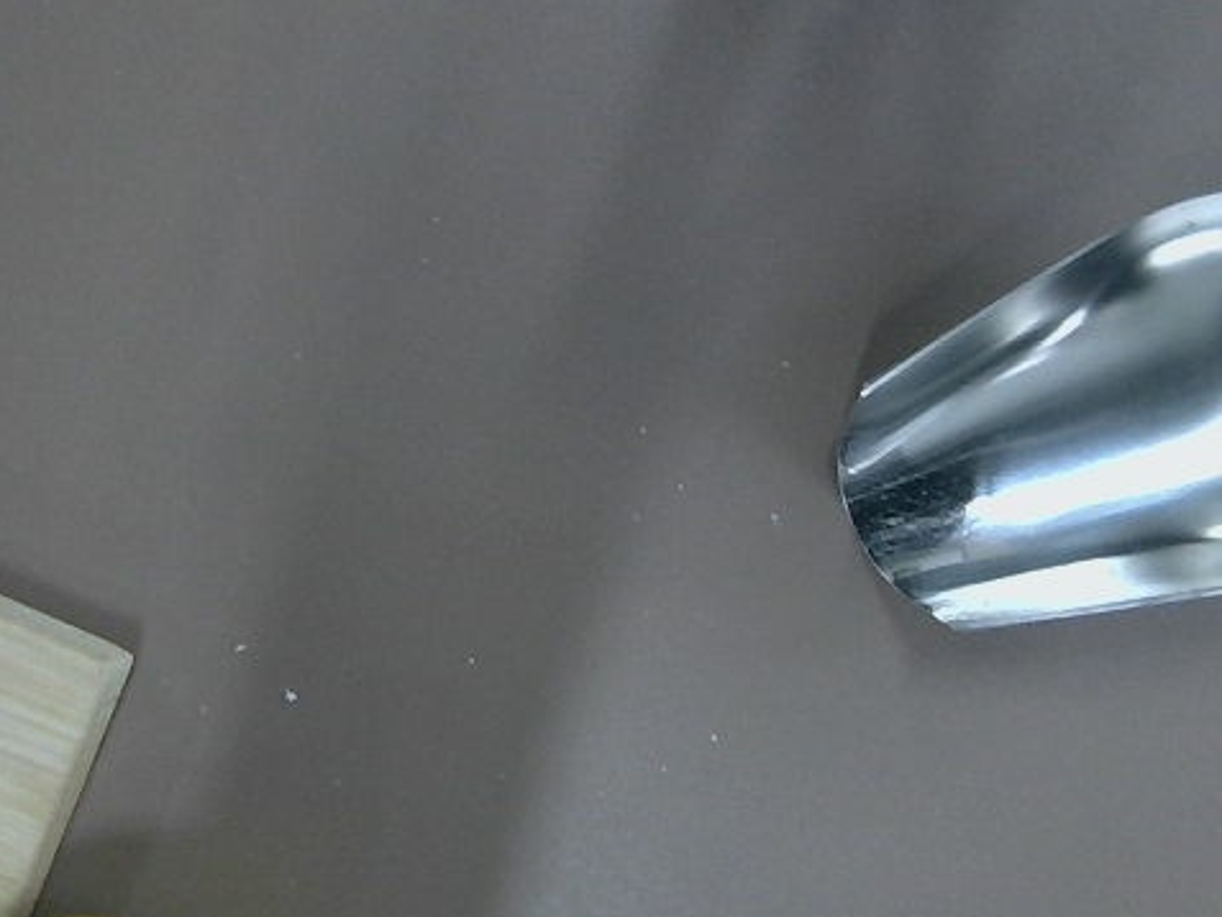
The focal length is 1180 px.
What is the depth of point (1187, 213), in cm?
30.2
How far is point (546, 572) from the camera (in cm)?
32.8
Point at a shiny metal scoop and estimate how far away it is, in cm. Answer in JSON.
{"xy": [1207, 405], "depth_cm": 30.4}
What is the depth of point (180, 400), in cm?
33.1
